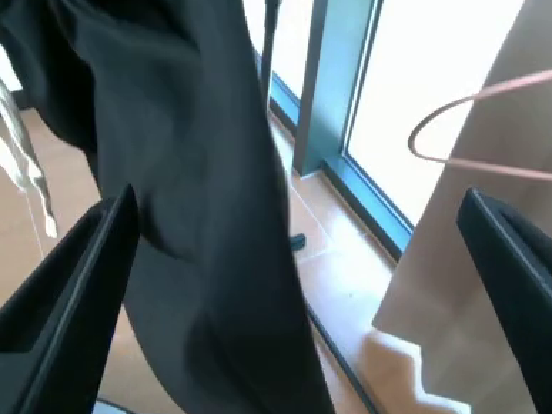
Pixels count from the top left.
What is the distance between the camera and the spot at pixel (x=327, y=226) in m? Reply in plain English. I'd say 1.49 m.
The spot at pixel (x=404, y=12): more than 2 m from the lens or not? No.
Nearer to camera: the spot at pixel (x=430, y=52), or the spot at pixel (x=417, y=186)? Reply in plain English. I'd say the spot at pixel (x=430, y=52).
How far into the scene is the spot at pixel (x=430, y=79), counting from the camera in m? Reply in plain English. Maybe 1.17 m.
What's the depth of the spot at pixel (x=344, y=316) in this frame in m? Reply in plain English. The spot at pixel (x=344, y=316) sits about 1.29 m away.
